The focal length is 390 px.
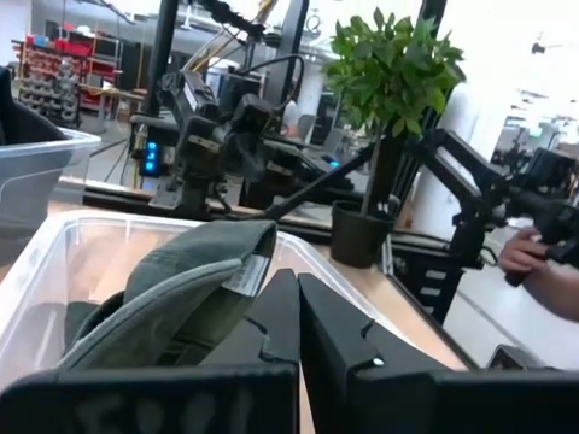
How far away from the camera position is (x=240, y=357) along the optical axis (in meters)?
0.06

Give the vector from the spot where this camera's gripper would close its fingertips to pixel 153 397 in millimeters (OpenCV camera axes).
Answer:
(-16, -4, -75)

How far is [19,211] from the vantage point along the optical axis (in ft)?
1.53

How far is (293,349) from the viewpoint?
65 millimetres

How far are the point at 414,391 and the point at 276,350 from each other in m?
0.03

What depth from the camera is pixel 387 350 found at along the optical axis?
0.07 metres

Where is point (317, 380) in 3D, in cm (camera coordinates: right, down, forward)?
(0.6, 3.4, 8.0)

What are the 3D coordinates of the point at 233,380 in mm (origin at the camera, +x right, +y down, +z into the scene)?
(-5, 15, 35)

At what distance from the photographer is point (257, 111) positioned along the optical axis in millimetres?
547

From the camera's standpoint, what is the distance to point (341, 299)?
3.38 inches

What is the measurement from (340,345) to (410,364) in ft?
0.04

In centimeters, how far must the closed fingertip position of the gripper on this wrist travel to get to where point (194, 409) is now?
7.5

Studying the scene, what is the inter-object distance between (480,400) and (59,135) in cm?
62.1

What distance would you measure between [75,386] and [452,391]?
0.04 m

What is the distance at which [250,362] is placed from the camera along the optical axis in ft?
0.19

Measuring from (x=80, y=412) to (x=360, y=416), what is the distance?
0.131ft

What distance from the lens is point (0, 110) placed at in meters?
0.48

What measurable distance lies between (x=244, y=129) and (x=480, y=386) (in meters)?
0.56

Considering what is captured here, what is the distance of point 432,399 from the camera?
0.04 metres

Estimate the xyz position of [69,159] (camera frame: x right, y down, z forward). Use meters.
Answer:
(-0.307, -0.080, 0.525)
